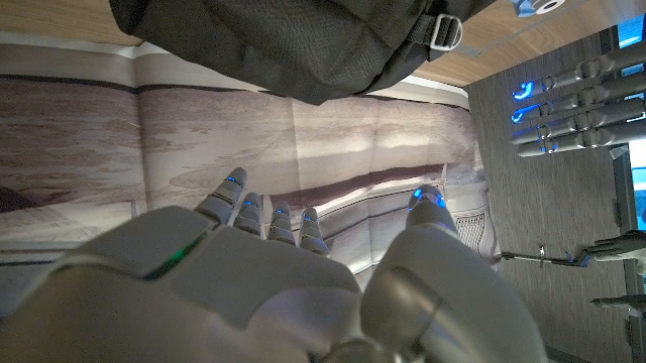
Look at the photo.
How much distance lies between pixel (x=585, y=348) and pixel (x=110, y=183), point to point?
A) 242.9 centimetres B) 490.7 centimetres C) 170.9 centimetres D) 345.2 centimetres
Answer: A)
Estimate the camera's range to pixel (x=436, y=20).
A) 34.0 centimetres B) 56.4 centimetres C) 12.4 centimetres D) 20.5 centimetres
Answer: D)
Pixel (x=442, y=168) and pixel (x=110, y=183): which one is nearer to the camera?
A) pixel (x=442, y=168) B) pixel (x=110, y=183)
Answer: B)
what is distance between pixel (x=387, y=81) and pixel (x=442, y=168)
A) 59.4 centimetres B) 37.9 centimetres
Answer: A)
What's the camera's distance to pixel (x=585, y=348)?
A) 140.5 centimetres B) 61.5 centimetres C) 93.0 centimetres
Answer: A)
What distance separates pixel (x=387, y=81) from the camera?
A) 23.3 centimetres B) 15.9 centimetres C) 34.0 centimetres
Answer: A)
